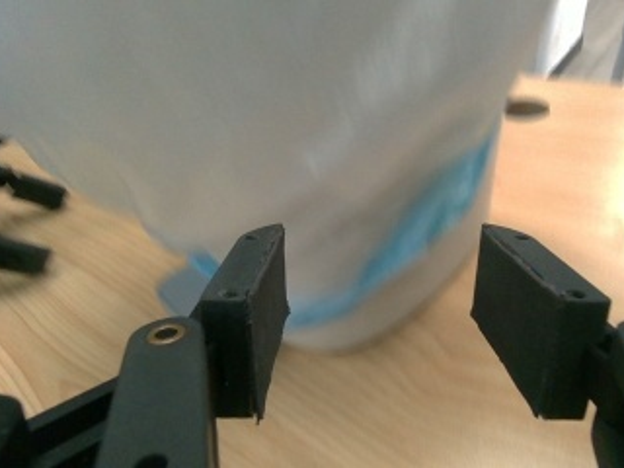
Query: Tell me whether the spot at pixel (0, 365) is closer to the camera than the spot at pixel (476, 82).
Options: No | Yes
Result: No
Query: Need depth of the spot at pixel (387, 137) from the camera.
Options: 0.078 m | 0.127 m
Result: 0.127 m
Query: Distance of the spot at pixel (431, 242) from the lens?
Options: 0.174 m | 0.317 m | 0.096 m | 0.053 m
Result: 0.174 m
Query: Given the spot at pixel (392, 84) and the spot at pixel (400, 234), return the one closer to the camera.
Options: the spot at pixel (392, 84) | the spot at pixel (400, 234)
Result: the spot at pixel (392, 84)
